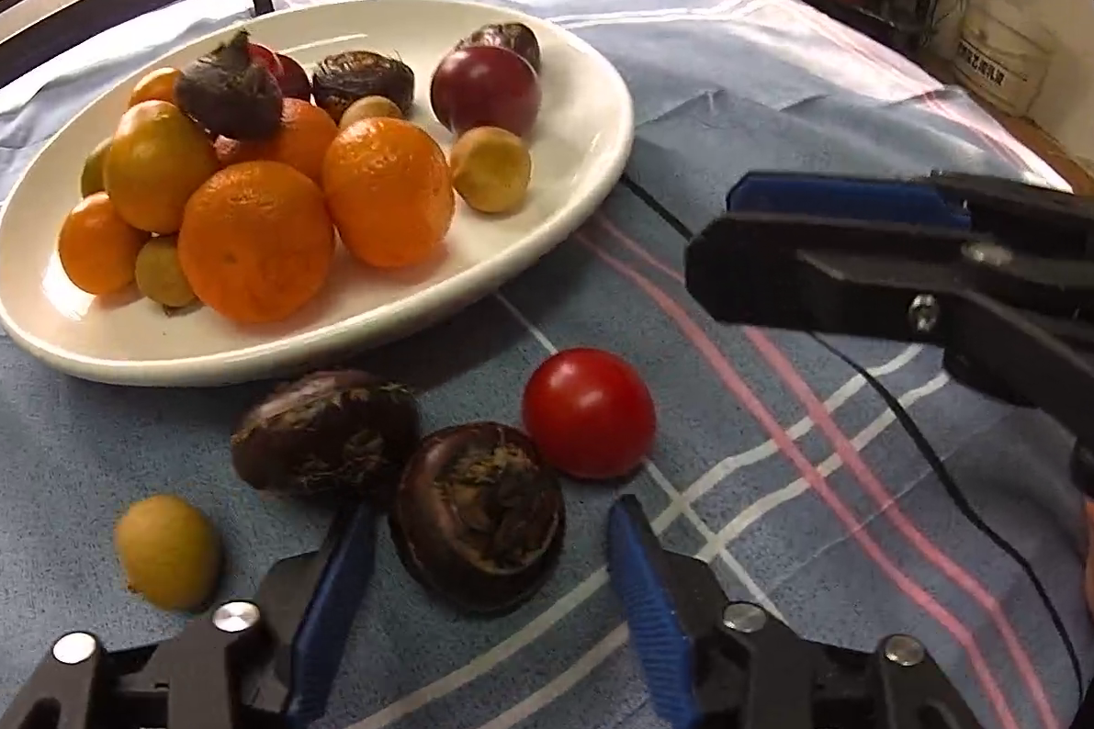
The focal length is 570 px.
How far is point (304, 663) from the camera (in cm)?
7.0
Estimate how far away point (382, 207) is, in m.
0.140
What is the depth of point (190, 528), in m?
0.108
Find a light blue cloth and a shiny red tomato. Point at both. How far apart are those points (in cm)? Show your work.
Light blue cloth: at (771, 6), depth ≈ 35.1 cm
Shiny red tomato: at (589, 411), depth ≈ 11.6 cm
Gap across the image ≈ 37.3 cm
Depth gap = 35.1 - 11.6 = 23.5 cm
Total distance = √(gap across the image² + depth gap²) = √(37.3² + 23.5²) = 44.1 cm
